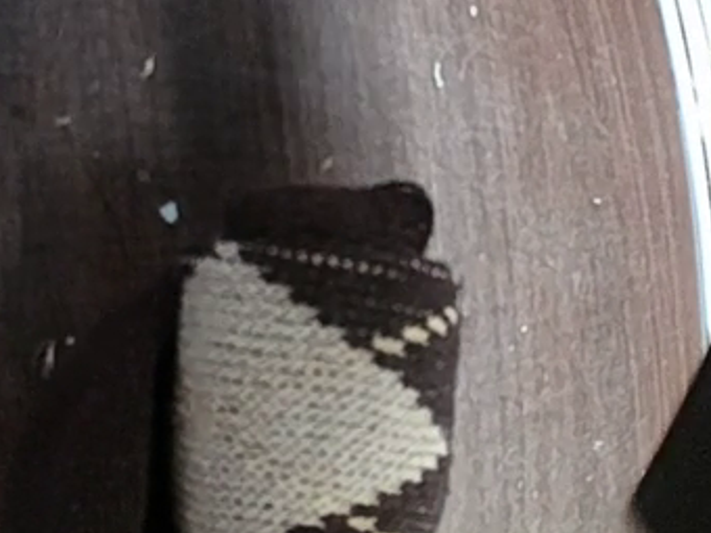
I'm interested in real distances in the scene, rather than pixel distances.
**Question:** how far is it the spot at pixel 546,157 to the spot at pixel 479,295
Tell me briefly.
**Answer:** It comes to 44 millimetres.

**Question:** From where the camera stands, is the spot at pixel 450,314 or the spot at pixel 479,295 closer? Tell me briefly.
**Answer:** Pretty sure it's the spot at pixel 450,314.

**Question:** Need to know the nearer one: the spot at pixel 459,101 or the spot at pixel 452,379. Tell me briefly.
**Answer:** I'd say the spot at pixel 452,379.

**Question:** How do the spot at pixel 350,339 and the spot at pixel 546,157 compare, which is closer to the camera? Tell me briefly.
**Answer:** The nearer one is the spot at pixel 350,339.

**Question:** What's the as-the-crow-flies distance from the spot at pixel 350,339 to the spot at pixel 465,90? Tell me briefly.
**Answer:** Looks like 88 millimetres.

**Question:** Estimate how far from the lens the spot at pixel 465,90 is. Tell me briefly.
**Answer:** 148 millimetres from the camera.

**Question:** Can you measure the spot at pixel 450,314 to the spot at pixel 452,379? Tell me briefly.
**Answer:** My estimate is 9 millimetres.

